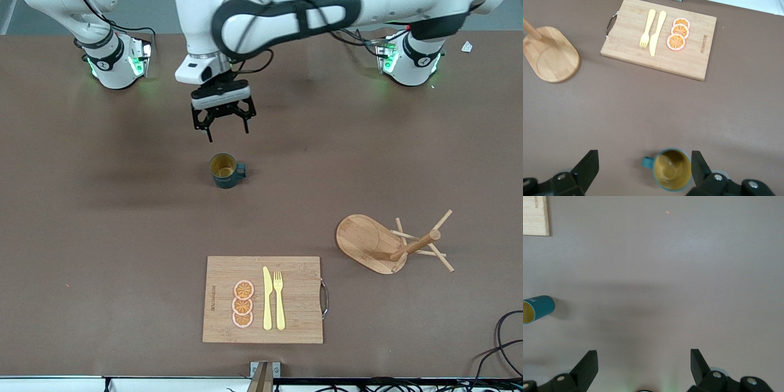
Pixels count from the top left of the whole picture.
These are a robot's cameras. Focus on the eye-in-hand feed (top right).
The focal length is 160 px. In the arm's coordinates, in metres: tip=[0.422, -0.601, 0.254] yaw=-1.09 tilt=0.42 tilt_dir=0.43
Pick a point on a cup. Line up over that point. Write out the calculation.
Cup: pixel (672, 169)
Where the gripper would land: (649, 156)
Error right in the picture ≈ 0.055 m
Error up in the picture ≈ -0.031 m
Picture right, in the arm's axes = (cos(yaw), sin(yaw)) = (cos(-1.09), sin(-1.09)) = (0.462, -0.887)
Picture up, in the arm's axes = (-sin(yaw), cos(yaw)) = (0.887, 0.462)
Move = error right × picture right + error up × picture up = 0.055 × (0.462, -0.887) + (-0.031) × (0.887, 0.462) = (-0.002, -0.063) m
Target = tip + move = (0.422, -0.601) + (-0.002, -0.063) = (0.420, -0.664) m
Distance to move = √((-0.002)² + (-0.063)²) = 0.063 m
Already lined up (within 0.02 m)? 0.063 ≥ 0.02, so no
